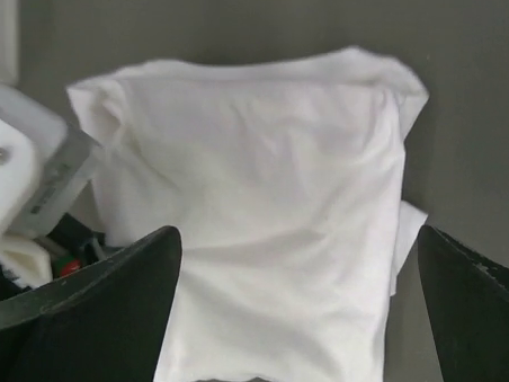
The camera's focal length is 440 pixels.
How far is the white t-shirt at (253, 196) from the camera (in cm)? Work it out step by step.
Physical span ≈ 21.8 cm
Endpoints: (245, 66), (265, 379)
Apparent span = √((265 - 245)² + (379 - 66)²) = 314 px
Distance = focal length × physical span / apparent span = 440 × 21.8 / 314 = 30.5 cm
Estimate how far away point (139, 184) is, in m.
0.31
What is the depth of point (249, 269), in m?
0.31
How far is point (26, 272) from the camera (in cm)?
15.6
